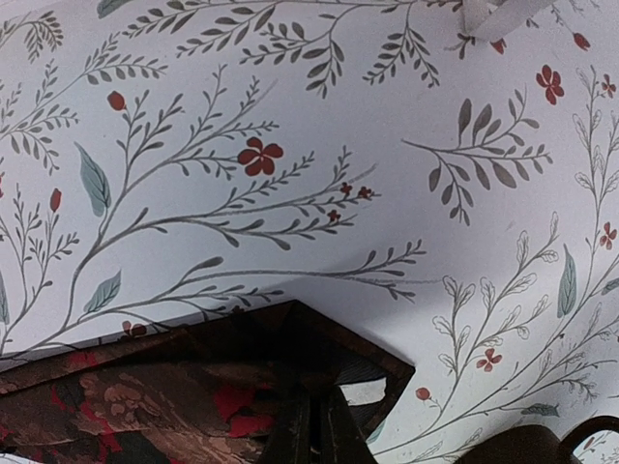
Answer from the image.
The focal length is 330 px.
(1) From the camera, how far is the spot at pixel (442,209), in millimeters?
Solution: About 115 mm
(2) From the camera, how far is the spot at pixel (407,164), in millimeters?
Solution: About 112 mm
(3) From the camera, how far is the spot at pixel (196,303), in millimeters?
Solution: About 118 mm
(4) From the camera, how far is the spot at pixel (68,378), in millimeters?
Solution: About 116 mm
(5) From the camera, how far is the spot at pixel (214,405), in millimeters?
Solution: About 111 mm
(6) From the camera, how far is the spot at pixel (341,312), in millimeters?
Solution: About 119 mm
